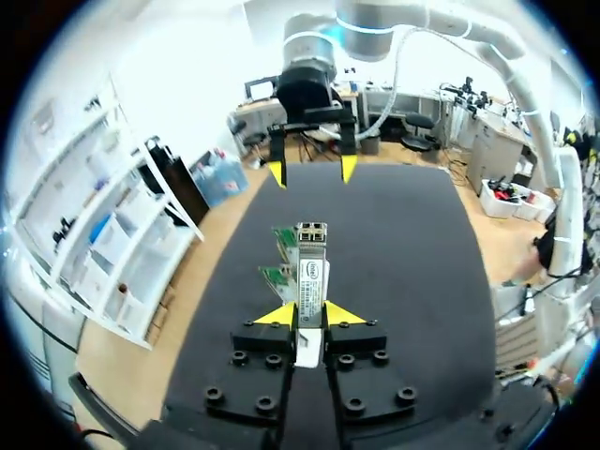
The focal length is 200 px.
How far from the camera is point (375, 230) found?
0.468 meters

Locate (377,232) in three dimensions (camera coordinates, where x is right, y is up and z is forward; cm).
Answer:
(16.7, -0.7, 46.4)

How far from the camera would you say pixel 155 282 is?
1.188m

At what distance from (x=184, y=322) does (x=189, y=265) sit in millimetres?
538

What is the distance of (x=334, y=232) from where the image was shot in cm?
48.9

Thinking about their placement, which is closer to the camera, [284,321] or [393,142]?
[284,321]

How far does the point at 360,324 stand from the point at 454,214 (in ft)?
1.768

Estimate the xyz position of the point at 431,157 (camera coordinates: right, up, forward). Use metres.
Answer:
(1.487, 0.865, 1.947)

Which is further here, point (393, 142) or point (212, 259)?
point (393, 142)

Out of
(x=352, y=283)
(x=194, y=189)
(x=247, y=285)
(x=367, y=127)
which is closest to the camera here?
(x=352, y=283)

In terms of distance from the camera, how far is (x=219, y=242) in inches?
63.81

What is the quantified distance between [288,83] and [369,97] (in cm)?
260.7

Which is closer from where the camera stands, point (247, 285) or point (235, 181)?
point (247, 285)

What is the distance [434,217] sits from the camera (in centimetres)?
45.6

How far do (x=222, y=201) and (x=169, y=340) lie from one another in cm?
152.9

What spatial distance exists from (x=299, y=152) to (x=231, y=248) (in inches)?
87.91

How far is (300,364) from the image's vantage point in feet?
0.961

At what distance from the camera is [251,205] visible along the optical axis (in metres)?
0.619

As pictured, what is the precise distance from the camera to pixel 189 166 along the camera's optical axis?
1.920m

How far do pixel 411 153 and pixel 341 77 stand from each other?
1357mm

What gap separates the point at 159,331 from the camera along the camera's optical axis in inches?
41.85

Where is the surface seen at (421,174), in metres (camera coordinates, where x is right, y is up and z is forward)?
(0.385, 0.187, 0.581)

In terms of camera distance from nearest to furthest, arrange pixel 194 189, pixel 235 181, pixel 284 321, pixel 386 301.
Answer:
pixel 284 321 < pixel 386 301 < pixel 194 189 < pixel 235 181
